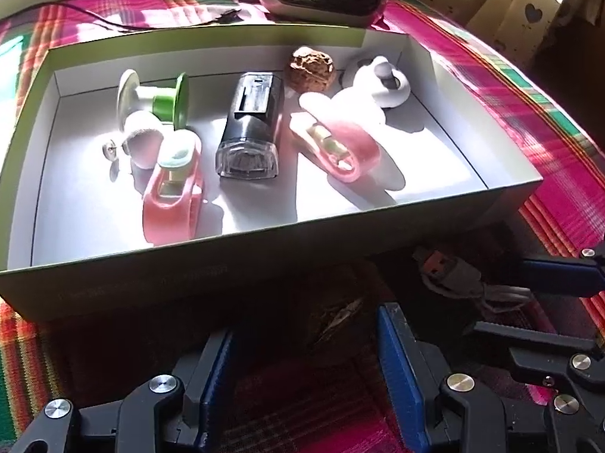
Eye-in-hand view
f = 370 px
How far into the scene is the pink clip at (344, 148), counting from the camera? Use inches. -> 6.5 inches
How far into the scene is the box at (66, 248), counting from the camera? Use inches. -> 4.9 inches
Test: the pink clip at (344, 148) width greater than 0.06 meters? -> no
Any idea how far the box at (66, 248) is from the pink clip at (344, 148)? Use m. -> 0.129 meters
